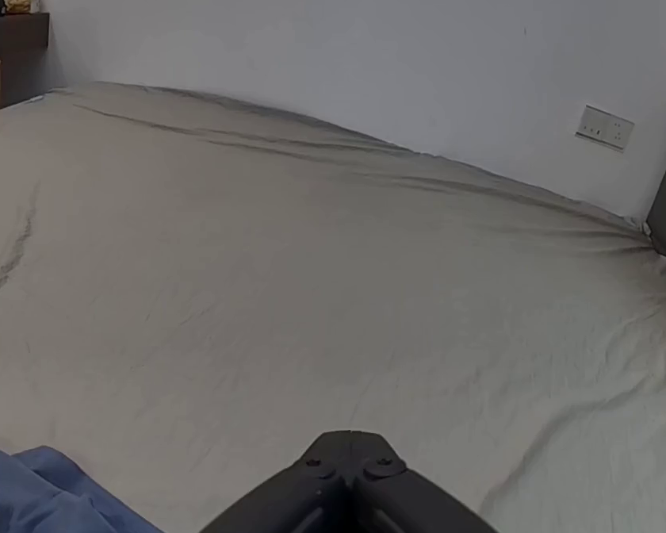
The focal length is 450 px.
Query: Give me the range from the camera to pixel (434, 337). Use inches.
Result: 24.1 inches.
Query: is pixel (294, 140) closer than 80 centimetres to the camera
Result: No.
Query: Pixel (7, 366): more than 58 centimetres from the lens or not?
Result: No.
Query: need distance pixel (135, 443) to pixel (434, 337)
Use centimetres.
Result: 40.6 centimetres.
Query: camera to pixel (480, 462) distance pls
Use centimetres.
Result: 44.3 centimetres.
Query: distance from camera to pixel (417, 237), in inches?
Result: 33.6 inches.
